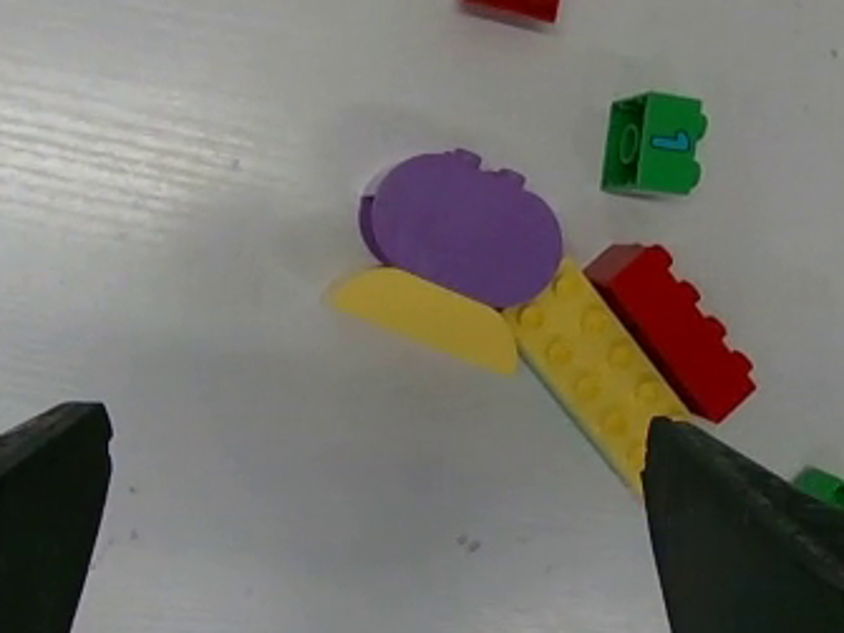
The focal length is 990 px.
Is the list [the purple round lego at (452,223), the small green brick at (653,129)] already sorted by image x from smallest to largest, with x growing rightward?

yes

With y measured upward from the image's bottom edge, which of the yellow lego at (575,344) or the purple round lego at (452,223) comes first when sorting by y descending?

the purple round lego

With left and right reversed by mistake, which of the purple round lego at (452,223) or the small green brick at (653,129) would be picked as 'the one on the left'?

the small green brick

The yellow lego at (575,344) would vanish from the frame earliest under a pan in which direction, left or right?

left

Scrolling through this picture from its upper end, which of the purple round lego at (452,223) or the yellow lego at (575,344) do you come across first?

the purple round lego

